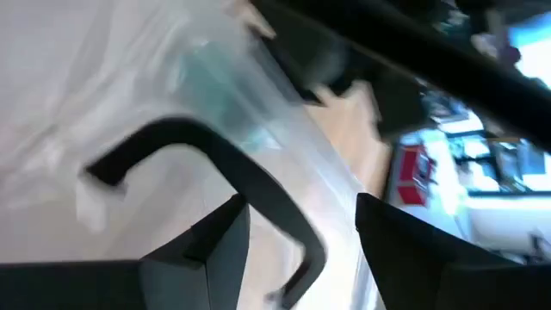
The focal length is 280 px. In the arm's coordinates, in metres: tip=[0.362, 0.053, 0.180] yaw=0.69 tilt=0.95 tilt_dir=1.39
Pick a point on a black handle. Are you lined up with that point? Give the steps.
Black handle: at (173, 130)
Where the gripper would land if it went straight down: (129, 206)
Error right in the image ≈ 0.035 m
Error up in the image ≈ 0.076 m
Image right, in the arm's axes = (cos(yaw), sin(yaw)) = (cos(0.69), sin(0.69)) = (0.771, 0.637)
Image up, in the arm's axes = (-sin(yaw), cos(yaw)) = (-0.637, 0.771)
Move = error right * image right + error up * image up = 0.035 * (0.771, 0.637) + 0.076 * (-0.637, 0.771) = (-0.021, 0.081) m
New position = tip + move = (0.362, 0.053) + (-0.021, 0.081) = (0.341, 0.134) m
Length of the move = sqrt((-0.021)^2 + 0.081^2) = 0.084 m
Lined up (within 0.02 m)? 0.084 >= 0.02, so no
